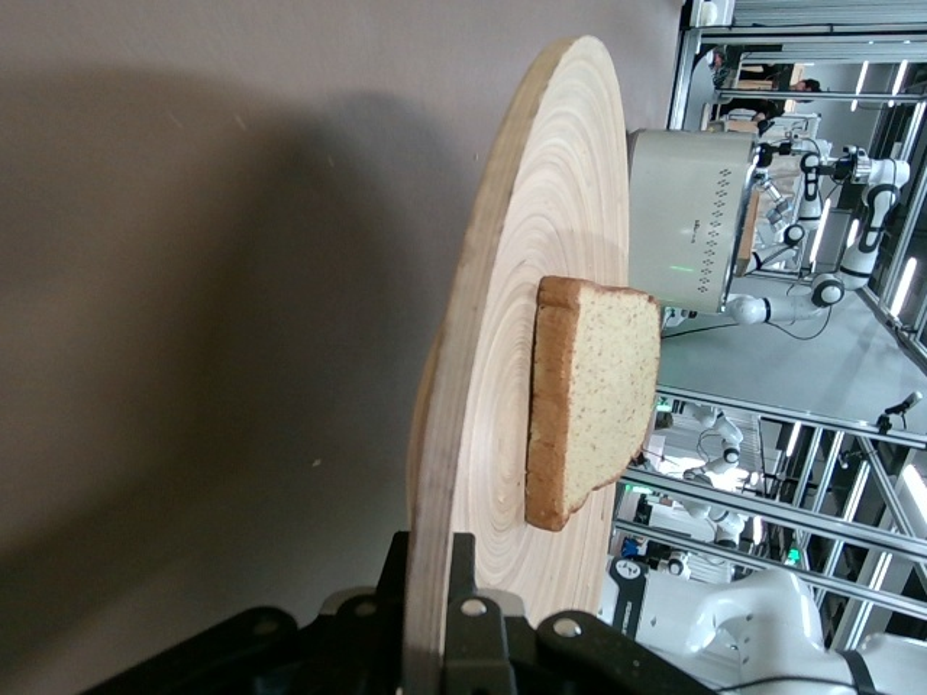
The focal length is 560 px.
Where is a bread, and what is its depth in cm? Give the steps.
Location: (594, 398)
Edge pixels: (582, 507), (602, 286)
Span in pixels = √((602 − 582)² + (507 − 286)²) = 222 px
Physical span ≈ 9.4 cm
Distance from the camera = focal length × physical span / span in pixels = 560 × 9.4 / 222 = 23.7 cm
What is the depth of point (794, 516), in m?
1.373
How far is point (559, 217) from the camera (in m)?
0.219
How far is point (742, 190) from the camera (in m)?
0.691
